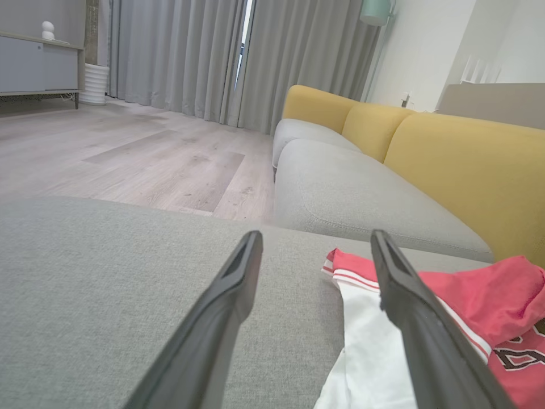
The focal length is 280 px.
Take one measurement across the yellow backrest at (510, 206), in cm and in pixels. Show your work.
Actual size ≈ 40.0 cm
Endpoints: (495, 257), (534, 129)
Size in pixels = √((534 − 495)² + (257 − 129)²) = 134 px
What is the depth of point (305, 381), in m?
0.20
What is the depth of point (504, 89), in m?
1.28
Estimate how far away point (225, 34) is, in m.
3.02
